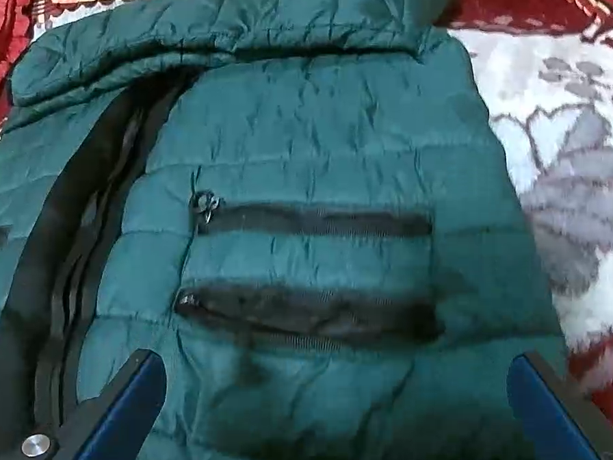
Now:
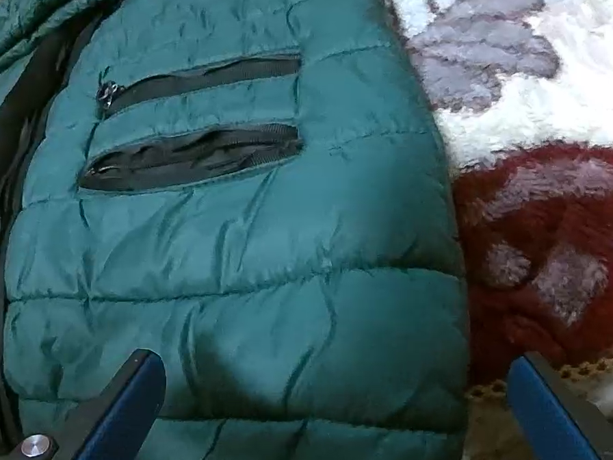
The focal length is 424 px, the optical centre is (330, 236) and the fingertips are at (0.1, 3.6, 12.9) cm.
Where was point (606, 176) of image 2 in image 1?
out of view
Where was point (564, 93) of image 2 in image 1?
out of view
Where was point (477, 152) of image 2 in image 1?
[575, 335]
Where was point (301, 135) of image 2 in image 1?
[441, 322]
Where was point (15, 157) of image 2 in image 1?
[79, 241]
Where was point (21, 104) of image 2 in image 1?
[85, 177]
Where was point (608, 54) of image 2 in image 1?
out of view
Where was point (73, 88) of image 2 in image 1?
[154, 180]
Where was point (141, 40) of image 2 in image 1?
[240, 143]
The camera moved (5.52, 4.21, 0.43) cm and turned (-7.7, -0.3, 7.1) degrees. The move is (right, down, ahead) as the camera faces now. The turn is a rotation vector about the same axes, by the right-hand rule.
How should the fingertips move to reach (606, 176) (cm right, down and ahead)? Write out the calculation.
Same point in image 1: out of view, so can't triangulate
Estimated depth: about 14.6 cm
Right of the camera: about 11.3 cm
Down from the camera: about -2.5 cm
From the fingertips = (right, down, depth) - fingertips = (11.3, -2.5, 14.6) - (0.1, 3.6, 12.9) = (11.2, -6.1, 1.7) cm
Would the fingertips close on that exact spot? no
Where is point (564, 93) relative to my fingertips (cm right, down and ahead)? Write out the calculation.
Same point in image 1: out of view, so can't triangulate
Estimated depth: about 16.7 cm
Right of the camera: about 10.8 cm
Down from the camera: about -6.7 cm
From the fingertips = (right, down, depth) - fingertips = (10.8, -6.7, 16.7) - (0.1, 3.6, 12.9) = (10.7, -10.3, 3.8) cm
Would the fingertips close on that exact spot? no
